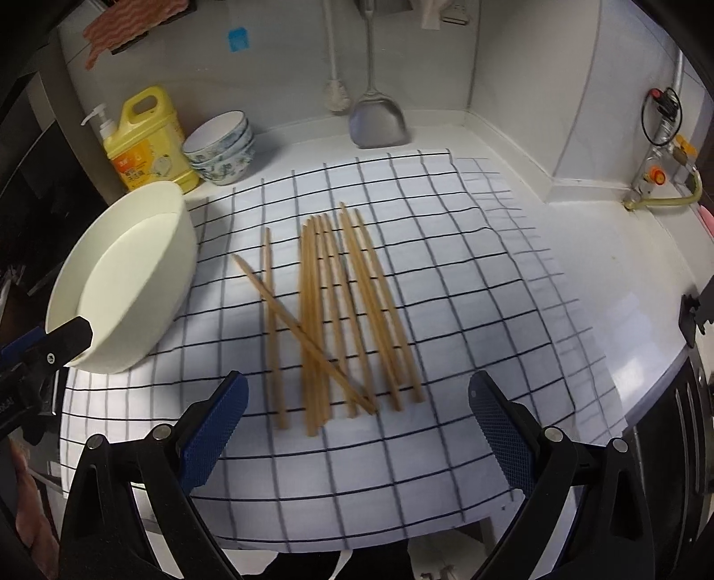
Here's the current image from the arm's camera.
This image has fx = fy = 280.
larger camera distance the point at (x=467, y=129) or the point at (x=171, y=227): The point at (x=467, y=129)
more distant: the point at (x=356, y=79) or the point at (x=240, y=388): The point at (x=356, y=79)
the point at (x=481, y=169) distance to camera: 0.360 m
